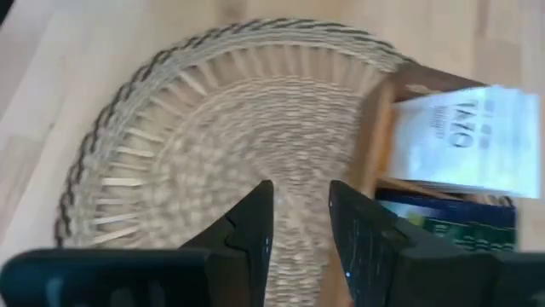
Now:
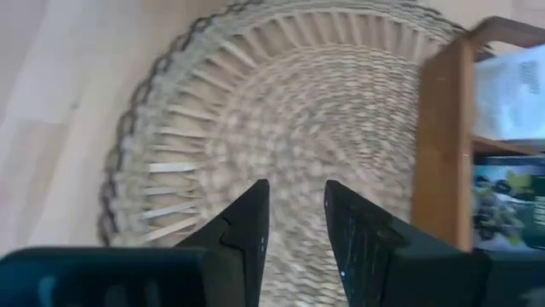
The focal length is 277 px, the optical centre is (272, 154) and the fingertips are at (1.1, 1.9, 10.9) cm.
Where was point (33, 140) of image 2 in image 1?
[14, 153]
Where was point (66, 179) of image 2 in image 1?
[35, 188]
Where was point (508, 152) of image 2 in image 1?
[410, 190]
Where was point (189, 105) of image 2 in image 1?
[143, 128]
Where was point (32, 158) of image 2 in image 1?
[12, 168]
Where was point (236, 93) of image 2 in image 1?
[185, 119]
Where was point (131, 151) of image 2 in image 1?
[89, 167]
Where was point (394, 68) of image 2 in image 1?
[338, 100]
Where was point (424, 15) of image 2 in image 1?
[376, 48]
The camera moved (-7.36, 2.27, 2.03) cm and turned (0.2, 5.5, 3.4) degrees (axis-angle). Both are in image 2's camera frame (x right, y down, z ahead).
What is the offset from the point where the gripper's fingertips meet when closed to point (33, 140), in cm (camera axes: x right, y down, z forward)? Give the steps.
Match in image 1: (14, 153)
Lens distortion: small
Corrected for the turn = (14, 153) rotated by (-0.2, -5.5, -3.4) degrees = (-40, 172)
Shift in x = -40 - 33 = -73 px
Pixels from centre = -40 - 272 = -312 px
Depth = (focal length · move right - pixels from centre · move ahead) / shift = (277 · (-7.36) - (-312) · 2.03) / (-73) = (-2038.72 - (-633.36)) / (-73) = -1405.36 / (-73) = 19.3 cm
Right of the camera ≈ -16.9 cm
Down from the camera ≈ -1.0 cm
Offset = (right, down, depth) - fingertips = (-16.9, -1.0, 19.3) - (1.1, 1.9, 10.9) = (-18.0, -2.9, 8.4) cm
Between the fingers? no
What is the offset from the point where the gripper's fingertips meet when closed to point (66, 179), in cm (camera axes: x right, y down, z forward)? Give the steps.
Match in image 1: (35, 188)
Lens distortion: small
Corrected for the turn = (35, 188) rotated by (-0.2, -5.5, -3.4) degrees = (-13, 208)
Shift in x = -13 - 66 = -79 px
Pixels from centre = -13 - 272 = -285 px
Depth = (focal length · move right - pixels from centre · move ahead) / shift = (277 · (-7.36) - (-285) · 2.03) / (-79) = (-2038.72 - (-578.55)) / (-79) = -1460.17 / (-79) = 18.5 cm
Right of the camera = (x - centre x) · depth / focal length = (66 - 272) · 18.5 / 277 = -13.8 cm
Down from the camera = (y - centre y) · depth / focal length = (179 - 154) · 18.5 / 277 = 1.7 cm
Offset = (right, down, depth) - fingertips = (-13.8, 1.7, 18.5) - (1.1, 1.9, 10.9) = (-14.9, -0.2, 7.6) cm
Between the fingers? no
